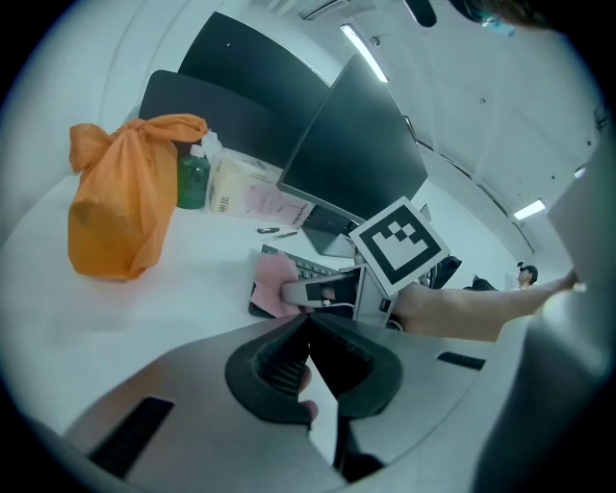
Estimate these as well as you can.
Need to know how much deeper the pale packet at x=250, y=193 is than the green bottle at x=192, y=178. 0.073m
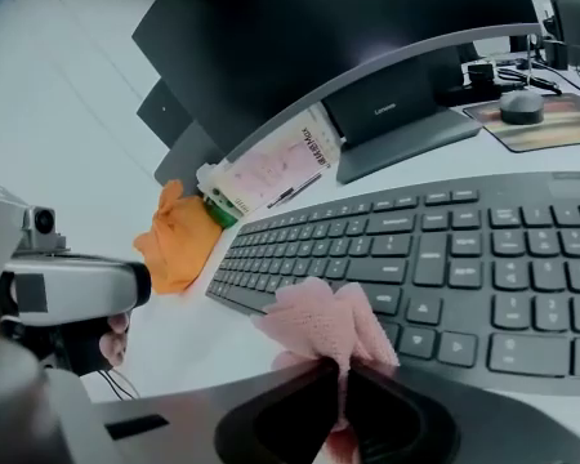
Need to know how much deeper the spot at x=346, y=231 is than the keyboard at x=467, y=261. 0.084m
